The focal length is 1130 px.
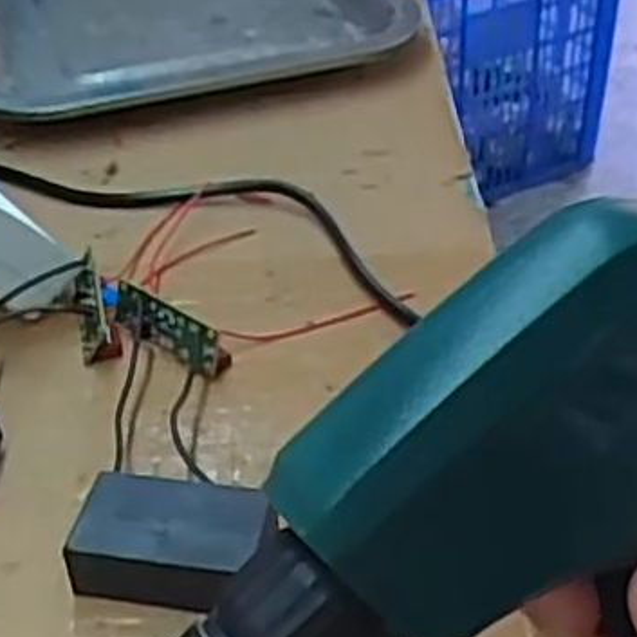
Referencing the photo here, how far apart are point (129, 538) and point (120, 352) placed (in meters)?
0.09

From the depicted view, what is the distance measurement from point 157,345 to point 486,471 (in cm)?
19.4

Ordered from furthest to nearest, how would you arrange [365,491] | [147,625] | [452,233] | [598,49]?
[598,49] > [452,233] > [147,625] > [365,491]

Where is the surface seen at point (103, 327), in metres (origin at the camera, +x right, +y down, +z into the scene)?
(-0.068, 0.003, 0.353)

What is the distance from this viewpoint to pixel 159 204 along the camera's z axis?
0.42 m

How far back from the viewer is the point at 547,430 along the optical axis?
18.1 centimetres

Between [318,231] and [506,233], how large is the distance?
4.845 feet

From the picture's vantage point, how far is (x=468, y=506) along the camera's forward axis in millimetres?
181

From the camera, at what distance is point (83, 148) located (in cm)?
46.0

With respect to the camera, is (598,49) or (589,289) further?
(598,49)

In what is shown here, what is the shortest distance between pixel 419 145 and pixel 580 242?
0.28 m

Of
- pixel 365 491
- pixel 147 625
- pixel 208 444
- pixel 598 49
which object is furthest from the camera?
pixel 598 49

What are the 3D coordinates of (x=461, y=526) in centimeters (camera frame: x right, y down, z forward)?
(2.3, 3.4, 18.2)

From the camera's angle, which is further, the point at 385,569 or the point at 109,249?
the point at 109,249

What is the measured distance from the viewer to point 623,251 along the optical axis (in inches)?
7.06

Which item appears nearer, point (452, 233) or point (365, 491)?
point (365, 491)

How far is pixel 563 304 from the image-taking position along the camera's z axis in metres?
0.18

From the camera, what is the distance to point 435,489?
6.94 inches

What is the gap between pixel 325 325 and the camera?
36.6cm

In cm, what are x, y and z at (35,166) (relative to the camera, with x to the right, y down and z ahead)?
(-11.4, -6.1, 45.0)

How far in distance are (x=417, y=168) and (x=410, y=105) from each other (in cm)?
5.8

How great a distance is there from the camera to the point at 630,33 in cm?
254.7

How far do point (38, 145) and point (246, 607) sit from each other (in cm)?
32.5
